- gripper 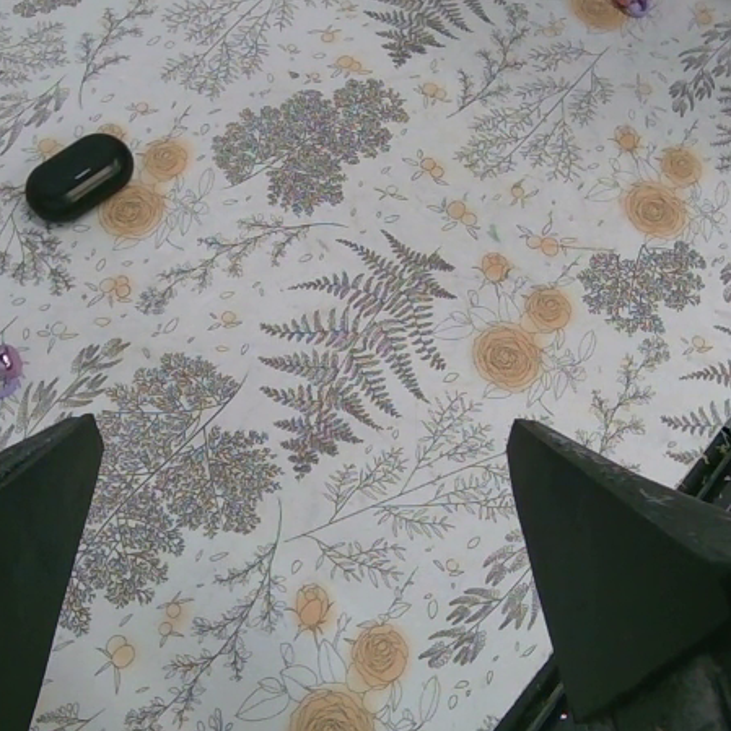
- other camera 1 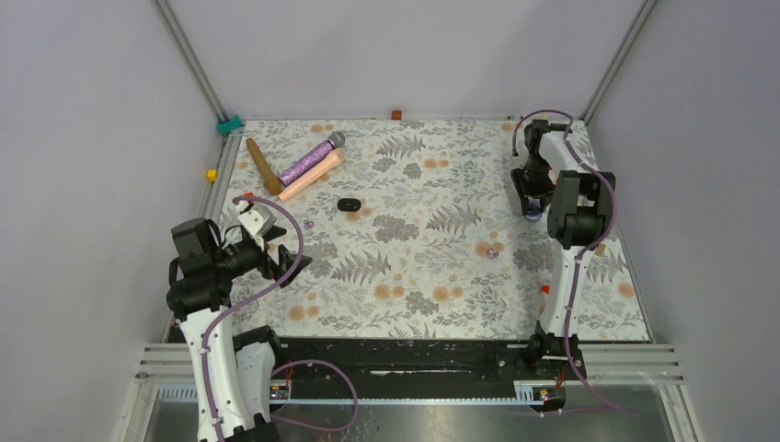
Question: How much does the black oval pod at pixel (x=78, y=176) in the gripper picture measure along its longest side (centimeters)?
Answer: 6.6

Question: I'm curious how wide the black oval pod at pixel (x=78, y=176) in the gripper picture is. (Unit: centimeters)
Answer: 3.9

